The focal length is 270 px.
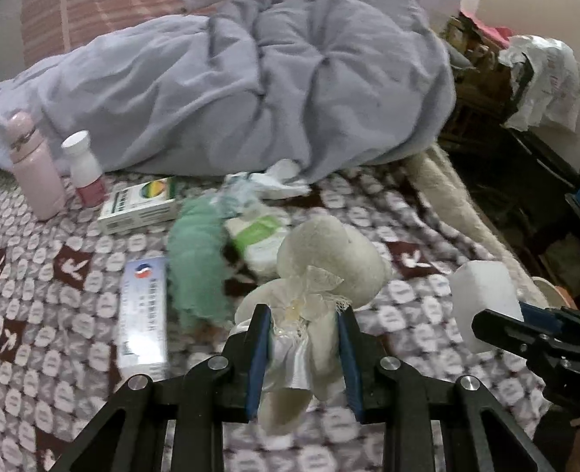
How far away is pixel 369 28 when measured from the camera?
0.25 m

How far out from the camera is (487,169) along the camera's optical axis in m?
1.17

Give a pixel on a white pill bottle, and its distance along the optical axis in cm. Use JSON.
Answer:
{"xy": [84, 169], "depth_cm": 26.4}

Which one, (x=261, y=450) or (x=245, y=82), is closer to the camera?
(x=261, y=450)

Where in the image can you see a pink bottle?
(35, 166)

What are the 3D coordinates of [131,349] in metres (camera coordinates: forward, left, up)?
(0.172, 0.126, -0.086)

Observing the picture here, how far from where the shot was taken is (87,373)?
16.0 centimetres

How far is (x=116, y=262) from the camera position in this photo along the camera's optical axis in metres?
0.25

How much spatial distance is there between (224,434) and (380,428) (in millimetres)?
116

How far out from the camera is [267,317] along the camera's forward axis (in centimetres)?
10.5

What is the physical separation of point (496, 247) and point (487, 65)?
3.848ft

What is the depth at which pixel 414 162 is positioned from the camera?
0.33 meters

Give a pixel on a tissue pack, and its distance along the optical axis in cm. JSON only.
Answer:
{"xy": [257, 236], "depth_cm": 25.7}

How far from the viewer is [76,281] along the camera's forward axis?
0.22 metres

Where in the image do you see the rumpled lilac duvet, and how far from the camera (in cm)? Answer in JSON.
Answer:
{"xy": [241, 85], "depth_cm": 26.7}

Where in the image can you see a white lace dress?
[293, 361]

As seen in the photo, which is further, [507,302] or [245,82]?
[245,82]

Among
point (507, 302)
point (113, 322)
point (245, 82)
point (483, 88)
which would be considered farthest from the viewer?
point (483, 88)

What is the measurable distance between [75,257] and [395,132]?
0.42 m

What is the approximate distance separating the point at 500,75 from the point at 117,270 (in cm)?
157.1

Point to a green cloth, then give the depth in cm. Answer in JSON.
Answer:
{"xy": [195, 260], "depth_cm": 20.3}

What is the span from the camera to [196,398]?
0.06 meters

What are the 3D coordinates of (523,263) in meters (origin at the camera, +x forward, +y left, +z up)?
(0.885, -1.062, -0.108)
